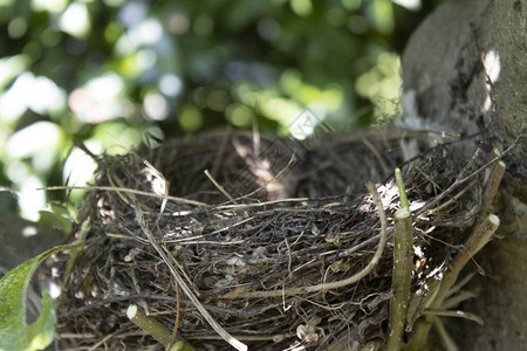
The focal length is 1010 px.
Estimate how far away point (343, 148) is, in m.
0.420
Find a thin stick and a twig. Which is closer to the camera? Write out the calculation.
Thin stick: pixel (124, 191), depth ≈ 33.4 cm
Twig: pixel (333, 283), depth ≈ 29.9 cm
Comparison: 29.9 < 33.4
Answer: twig
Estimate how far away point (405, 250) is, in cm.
29.2
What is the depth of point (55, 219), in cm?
35.5
